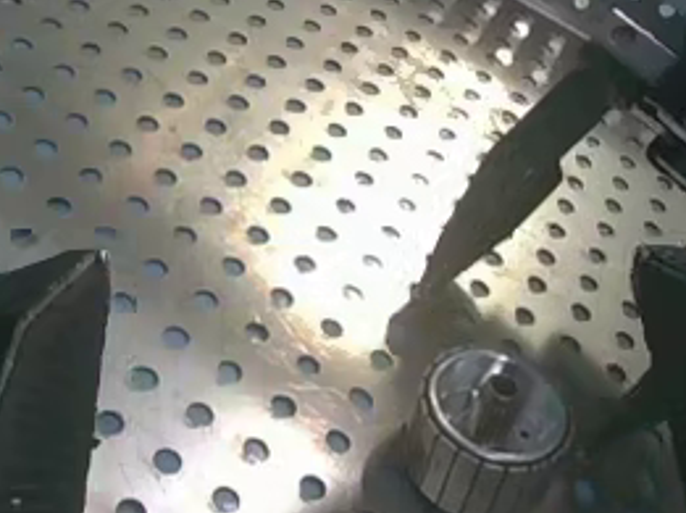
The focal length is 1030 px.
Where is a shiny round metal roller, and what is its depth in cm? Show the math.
Pixel: (492, 424)
Edges: (447, 508), (520, 362)
Size in the image = sqrt((520 - 447)^2 + (508 - 362)^2) = 163 px
Physical size: about 3.8 cm
Depth = focal length * physical size / size in the image = 1030 * 3.8 / 163 = 24.0 cm
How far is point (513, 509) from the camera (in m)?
0.236
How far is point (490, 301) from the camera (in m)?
0.292
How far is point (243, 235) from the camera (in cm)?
27.7
